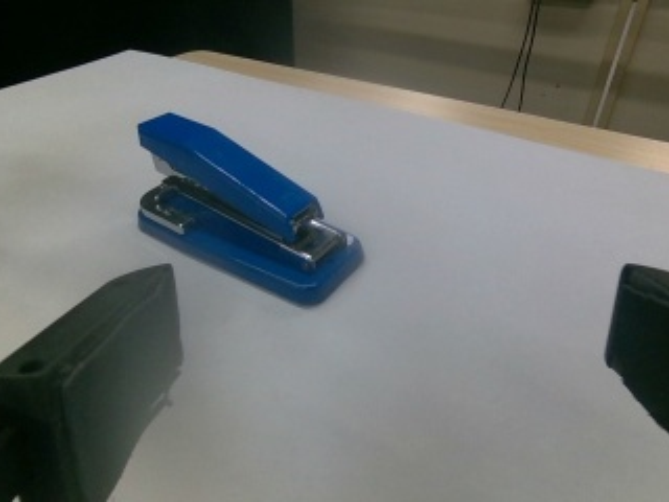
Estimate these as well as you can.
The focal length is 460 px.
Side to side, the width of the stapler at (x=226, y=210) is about 2.3 inches.
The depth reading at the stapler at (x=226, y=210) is 9.2 inches.
